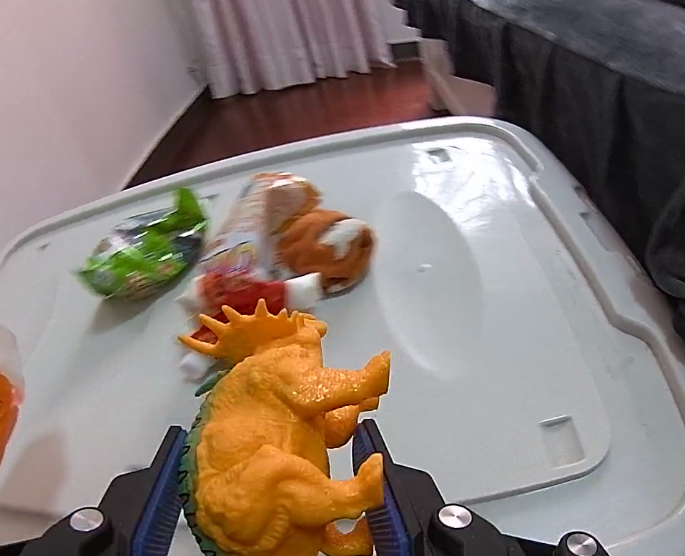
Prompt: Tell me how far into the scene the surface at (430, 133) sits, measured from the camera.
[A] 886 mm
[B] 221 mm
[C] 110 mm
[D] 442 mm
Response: [D]

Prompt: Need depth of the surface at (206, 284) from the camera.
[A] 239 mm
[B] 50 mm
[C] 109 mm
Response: [A]

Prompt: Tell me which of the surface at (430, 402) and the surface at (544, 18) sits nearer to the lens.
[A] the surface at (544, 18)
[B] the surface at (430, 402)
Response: [B]

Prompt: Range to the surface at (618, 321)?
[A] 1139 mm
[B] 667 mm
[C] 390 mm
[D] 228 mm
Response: [D]

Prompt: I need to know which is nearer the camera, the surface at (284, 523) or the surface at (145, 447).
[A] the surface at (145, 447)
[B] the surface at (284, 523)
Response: [B]

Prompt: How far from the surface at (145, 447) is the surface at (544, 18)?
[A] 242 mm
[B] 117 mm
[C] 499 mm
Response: [C]

